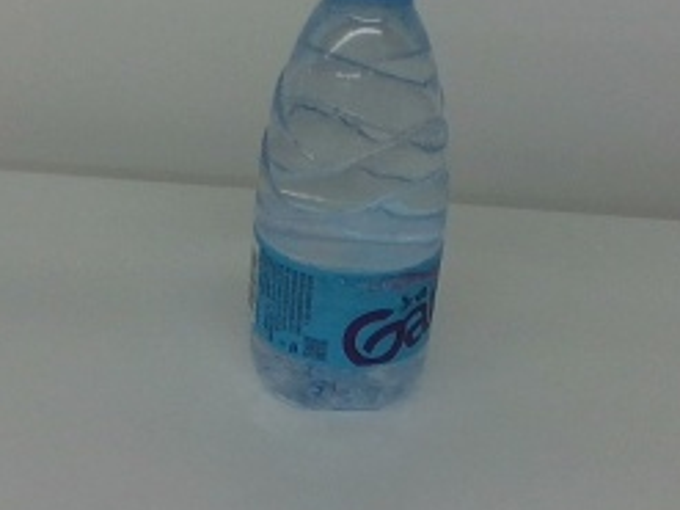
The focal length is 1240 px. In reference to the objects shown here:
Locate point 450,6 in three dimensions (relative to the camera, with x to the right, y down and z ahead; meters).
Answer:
(0.054, -0.121, 0.609)

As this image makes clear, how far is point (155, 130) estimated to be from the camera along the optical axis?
2.096ft

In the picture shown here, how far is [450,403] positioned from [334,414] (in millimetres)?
45

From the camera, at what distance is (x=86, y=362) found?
0.463 m

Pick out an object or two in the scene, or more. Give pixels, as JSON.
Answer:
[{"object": "water bottle", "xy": [356, 194]}]

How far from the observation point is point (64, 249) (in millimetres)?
539

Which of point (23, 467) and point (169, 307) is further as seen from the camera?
point (169, 307)

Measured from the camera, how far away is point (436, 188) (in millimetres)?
402

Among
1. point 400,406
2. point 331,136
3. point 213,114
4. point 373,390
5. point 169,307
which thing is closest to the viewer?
point 331,136

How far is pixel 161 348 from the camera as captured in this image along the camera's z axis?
0.476 metres

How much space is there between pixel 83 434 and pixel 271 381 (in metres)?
0.066

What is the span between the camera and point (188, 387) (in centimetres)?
45.6

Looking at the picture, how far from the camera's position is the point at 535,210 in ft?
2.061

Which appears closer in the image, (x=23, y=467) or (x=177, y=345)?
(x=23, y=467)

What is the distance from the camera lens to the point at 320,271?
1.281 feet

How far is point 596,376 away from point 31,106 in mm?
317

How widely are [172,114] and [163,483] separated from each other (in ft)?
0.896

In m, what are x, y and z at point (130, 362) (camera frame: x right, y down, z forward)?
(-0.079, 0.040, 0.466)
